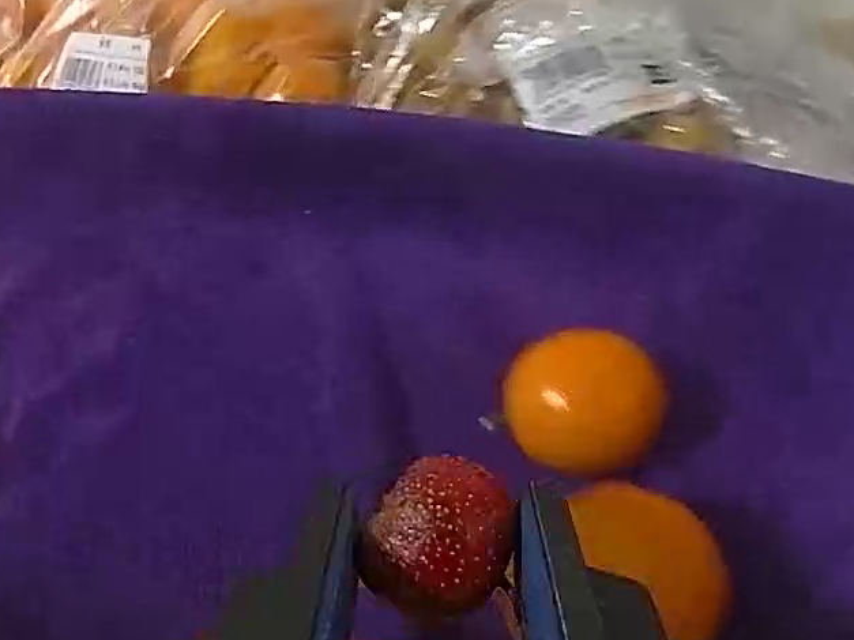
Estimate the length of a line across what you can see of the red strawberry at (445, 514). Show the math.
Physical span: about 2.4 cm
Endpoints: (417, 616), (462, 458)
Span in pixels = sqrt((462 - 417)^2 + (616 - 458)^2) = 164 px
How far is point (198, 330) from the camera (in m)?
0.223
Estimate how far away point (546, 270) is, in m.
0.217
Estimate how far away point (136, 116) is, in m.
0.253
